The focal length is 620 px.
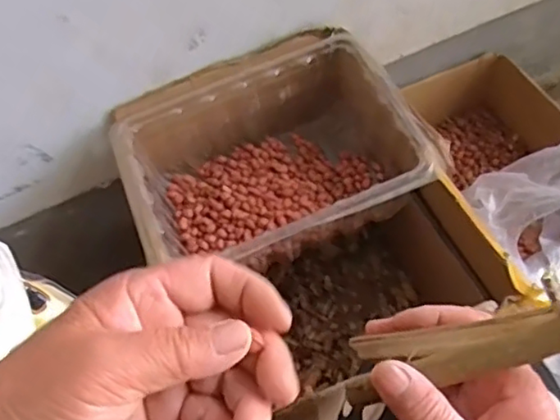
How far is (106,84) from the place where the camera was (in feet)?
2.291

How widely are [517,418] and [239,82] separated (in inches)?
21.32

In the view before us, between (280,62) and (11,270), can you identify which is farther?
(280,62)

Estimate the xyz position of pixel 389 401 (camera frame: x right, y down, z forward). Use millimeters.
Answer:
(49, 86, 279)

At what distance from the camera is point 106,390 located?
0.738 feet

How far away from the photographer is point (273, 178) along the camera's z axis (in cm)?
77.1

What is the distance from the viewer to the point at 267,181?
0.769 meters

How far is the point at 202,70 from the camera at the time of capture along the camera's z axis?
2.436 ft

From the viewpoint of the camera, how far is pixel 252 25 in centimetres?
74.2

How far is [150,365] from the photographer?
0.233m

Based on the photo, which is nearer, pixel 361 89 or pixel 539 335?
pixel 539 335

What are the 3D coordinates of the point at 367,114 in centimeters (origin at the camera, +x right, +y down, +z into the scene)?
(10.7, -11.6, 75.5)

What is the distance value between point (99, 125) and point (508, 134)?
653 millimetres

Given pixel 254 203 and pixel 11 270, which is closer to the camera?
pixel 11 270

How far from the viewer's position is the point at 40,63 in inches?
25.79

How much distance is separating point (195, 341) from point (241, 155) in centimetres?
56.7

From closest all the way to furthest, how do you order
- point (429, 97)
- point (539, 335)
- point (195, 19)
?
point (539, 335) → point (195, 19) → point (429, 97)

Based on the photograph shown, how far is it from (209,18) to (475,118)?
1.730 feet

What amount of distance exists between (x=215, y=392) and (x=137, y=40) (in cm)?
51.0

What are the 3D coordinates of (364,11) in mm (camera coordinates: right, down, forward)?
(110, -259, 810)

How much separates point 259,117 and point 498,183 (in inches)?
11.89

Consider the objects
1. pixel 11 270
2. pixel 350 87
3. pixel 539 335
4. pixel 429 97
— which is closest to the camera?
pixel 539 335

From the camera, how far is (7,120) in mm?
696
